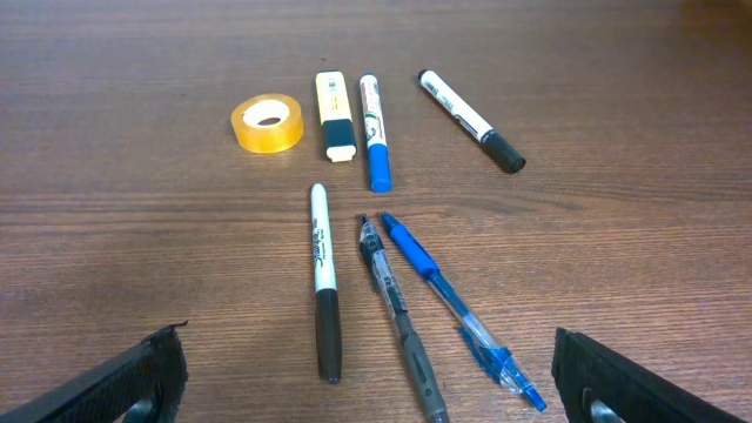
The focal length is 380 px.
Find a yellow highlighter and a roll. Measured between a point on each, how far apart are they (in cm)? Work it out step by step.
Yellow highlighter: at (335, 115), depth ~ 30.9 cm
Roll: at (267, 118), depth ~ 30.8 cm
Offset across the image ~ 5.5 cm
Depth offset = 30.9 - 30.8 = 0.1 cm
Total distance = sqrt(offset across the image**2 + depth offset**2) = sqrt(5.5**2 + 0.1**2) = 5.5 cm
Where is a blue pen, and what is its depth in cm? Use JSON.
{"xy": [495, 357], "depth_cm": 19.7}
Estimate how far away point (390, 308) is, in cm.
21.7
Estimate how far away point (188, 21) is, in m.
0.443
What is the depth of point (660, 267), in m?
0.244
